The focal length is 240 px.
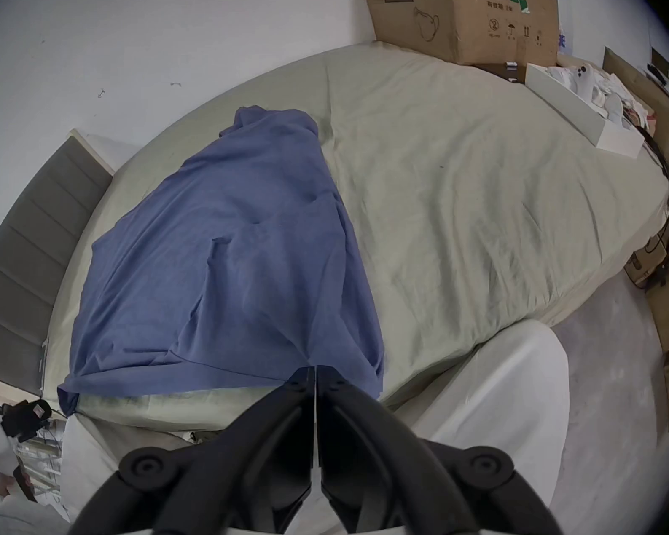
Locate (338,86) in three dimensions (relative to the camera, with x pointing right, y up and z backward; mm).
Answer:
(19, 423, -461)

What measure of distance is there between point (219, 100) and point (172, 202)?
27.02 inches

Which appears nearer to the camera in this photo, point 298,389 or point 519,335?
point 298,389

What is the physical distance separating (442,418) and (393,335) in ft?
0.255

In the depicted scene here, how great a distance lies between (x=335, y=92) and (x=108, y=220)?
2.398 ft

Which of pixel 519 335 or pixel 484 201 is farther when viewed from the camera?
pixel 484 201

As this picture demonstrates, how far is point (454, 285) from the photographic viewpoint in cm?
19.4

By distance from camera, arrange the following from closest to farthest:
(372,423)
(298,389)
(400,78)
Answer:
1. (372,423)
2. (298,389)
3. (400,78)

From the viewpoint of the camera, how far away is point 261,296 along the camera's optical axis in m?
0.200

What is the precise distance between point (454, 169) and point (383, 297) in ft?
0.617

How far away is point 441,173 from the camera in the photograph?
0.258 metres

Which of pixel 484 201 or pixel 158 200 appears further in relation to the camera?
pixel 158 200

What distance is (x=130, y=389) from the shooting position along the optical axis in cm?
17.9

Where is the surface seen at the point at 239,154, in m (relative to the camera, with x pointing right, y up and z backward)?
(-0.156, 0.190, -0.351)

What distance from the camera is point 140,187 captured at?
50.5 cm

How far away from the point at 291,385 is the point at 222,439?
0.126 feet

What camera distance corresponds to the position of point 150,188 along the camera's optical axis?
1.537 feet

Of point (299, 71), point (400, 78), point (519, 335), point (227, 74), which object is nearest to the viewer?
point (519, 335)

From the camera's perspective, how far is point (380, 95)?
395 mm

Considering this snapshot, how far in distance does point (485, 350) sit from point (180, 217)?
433mm

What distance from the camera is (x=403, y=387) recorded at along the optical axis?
178mm

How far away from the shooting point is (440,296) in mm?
193

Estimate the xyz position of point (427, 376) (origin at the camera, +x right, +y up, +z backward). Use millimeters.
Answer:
(79, -91, -179)
